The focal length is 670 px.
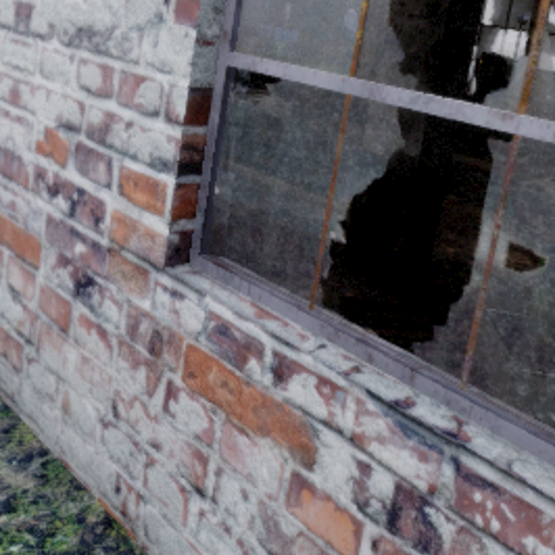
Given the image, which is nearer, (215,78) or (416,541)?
(416,541)

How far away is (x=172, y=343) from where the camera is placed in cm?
259

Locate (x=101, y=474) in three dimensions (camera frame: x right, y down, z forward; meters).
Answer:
(-0.73, 0.78, 3.06)

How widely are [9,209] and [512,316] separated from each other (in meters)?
2.47

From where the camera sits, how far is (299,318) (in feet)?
7.55

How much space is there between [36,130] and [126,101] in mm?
725

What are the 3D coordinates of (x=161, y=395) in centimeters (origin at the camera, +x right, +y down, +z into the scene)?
(-43, 41, 268)

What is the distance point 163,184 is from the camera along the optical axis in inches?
97.8

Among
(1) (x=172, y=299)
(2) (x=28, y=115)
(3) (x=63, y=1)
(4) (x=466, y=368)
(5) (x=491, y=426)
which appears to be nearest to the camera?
(5) (x=491, y=426)

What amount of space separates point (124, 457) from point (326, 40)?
11.4 meters

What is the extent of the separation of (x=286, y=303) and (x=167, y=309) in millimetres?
506

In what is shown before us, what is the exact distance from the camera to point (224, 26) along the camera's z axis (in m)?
2.30

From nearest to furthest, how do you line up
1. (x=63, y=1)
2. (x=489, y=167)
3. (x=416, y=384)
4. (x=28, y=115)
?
(x=416, y=384)
(x=63, y=1)
(x=28, y=115)
(x=489, y=167)

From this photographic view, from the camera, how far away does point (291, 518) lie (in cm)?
231

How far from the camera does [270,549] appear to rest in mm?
2399

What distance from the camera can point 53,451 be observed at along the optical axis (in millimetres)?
3320

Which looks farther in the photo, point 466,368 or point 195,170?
point 466,368

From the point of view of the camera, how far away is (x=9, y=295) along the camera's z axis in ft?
11.3

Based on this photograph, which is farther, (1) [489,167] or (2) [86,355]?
(1) [489,167]

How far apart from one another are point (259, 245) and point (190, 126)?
358 cm

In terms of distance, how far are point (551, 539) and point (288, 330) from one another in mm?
913

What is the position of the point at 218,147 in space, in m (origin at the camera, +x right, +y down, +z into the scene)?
(-0.22, -0.49, 2.45)

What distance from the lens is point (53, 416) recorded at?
328 cm
